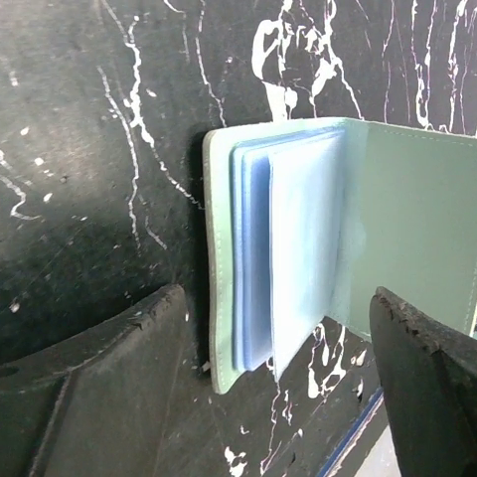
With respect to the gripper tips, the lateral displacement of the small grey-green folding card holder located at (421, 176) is 0.06 m to the right.
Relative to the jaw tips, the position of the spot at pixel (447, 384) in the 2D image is lower.
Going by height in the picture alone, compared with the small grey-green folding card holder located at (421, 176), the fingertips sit lower.
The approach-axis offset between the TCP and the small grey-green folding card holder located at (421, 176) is 0.05 m.
